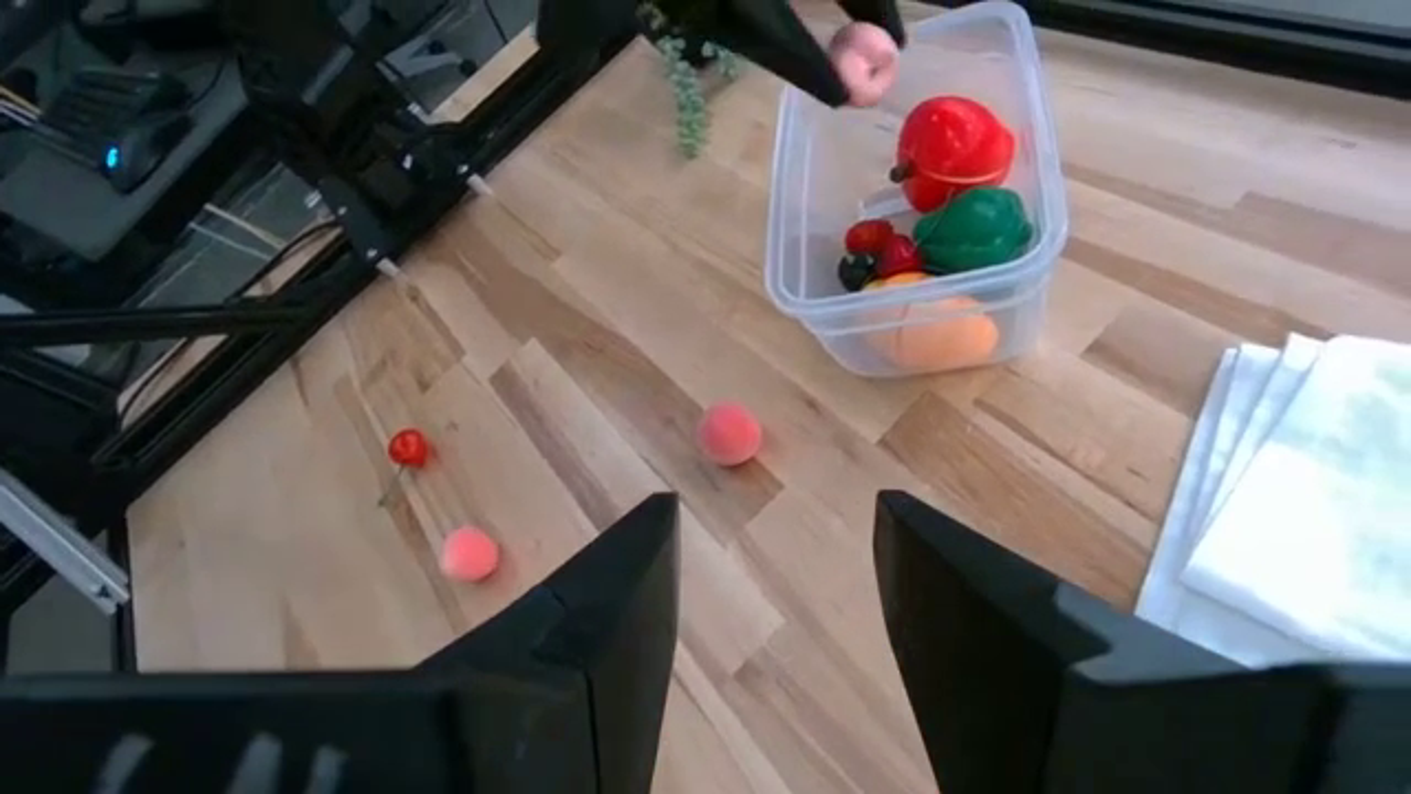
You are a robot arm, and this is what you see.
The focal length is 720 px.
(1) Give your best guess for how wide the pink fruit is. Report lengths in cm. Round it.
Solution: 3
